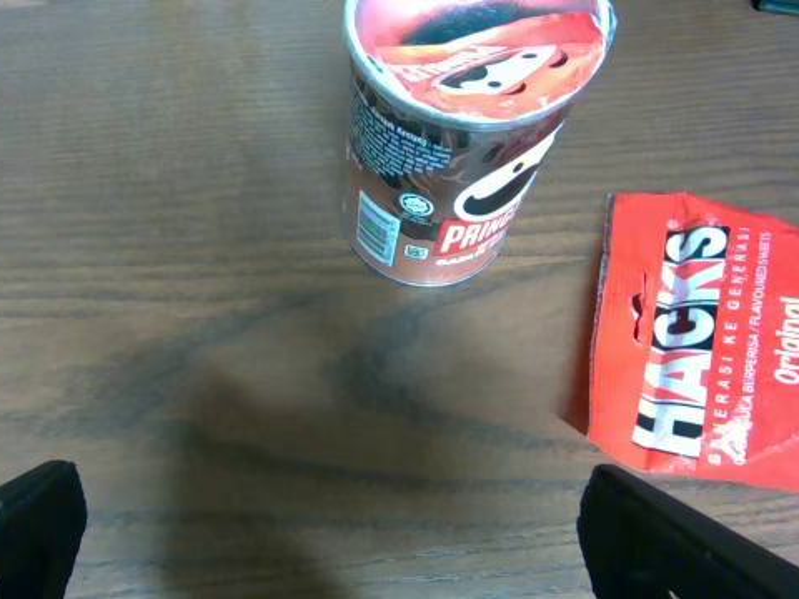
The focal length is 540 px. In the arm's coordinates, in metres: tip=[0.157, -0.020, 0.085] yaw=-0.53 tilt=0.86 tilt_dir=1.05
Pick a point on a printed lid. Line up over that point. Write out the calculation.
Printed lid: at (486, 60)
Where the gripper would land: (326, 510)
Offset right in the image ≈ 0.039 m
Offset up in the image ≈ 0.099 m
Image right, in the arm's axes = (cos(yaw), sin(yaw)) = (cos(-0.53), sin(-0.53)) = (0.863, -0.506)
Image up, in the arm's axes = (-sin(yaw), cos(yaw)) = (0.506, 0.863)
Move = offset right · image right + offset up · image up = 0.039 · (0.863, -0.506) + 0.099 · (0.506, 0.863) = (0.084, 0.066) m
New position = tip + move = (0.157, -0.020) + (0.084, 0.066) = (0.241, 0.046) m
Length of the move = √(0.084² + 0.066²) = 0.107 m
Already lined up (within 0.02 m)? 0.107 ≥ 0.02, so no
